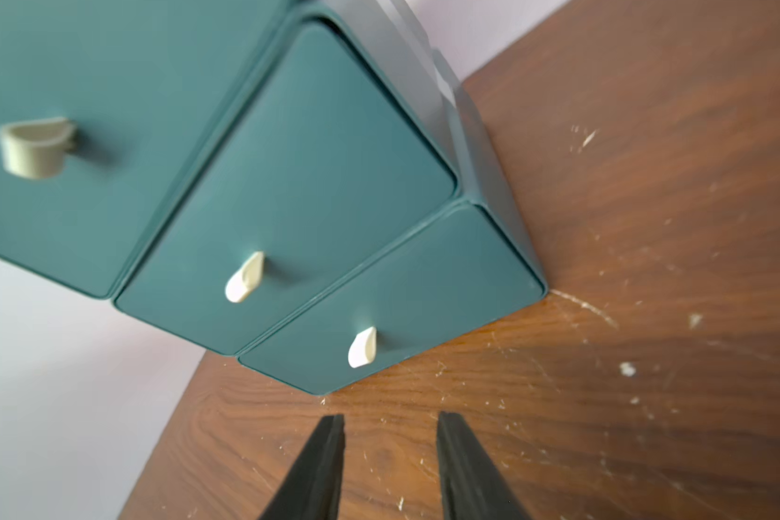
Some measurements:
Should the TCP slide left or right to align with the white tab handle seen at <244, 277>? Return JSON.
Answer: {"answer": "left"}
